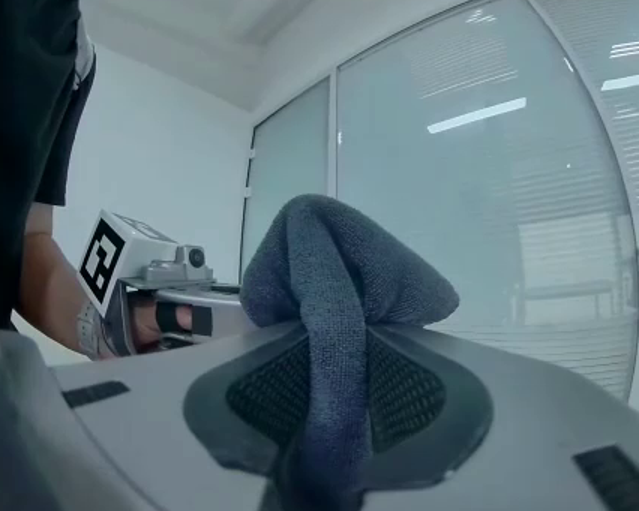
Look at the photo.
What's the camera's distance to the dark blue cloth at pixel (342, 249)? -> The dark blue cloth at pixel (342, 249) sits about 98 millimetres away.
Would you say the point at (539, 277) sits under 1000 millimetres away from the camera? -> Yes.
What distance separates the dark blue cloth at pixel (342, 249) from the point at (174, 39)? -> About 2350 millimetres.
I need the actual distance from the point at (537, 310) to the point at (173, 182), not the on-screen one. -> Somewhere around 1936 millimetres.
Which is nearer to the camera, would you say: the point at (510, 57) or the point at (200, 161)? -> The point at (510, 57), I think.
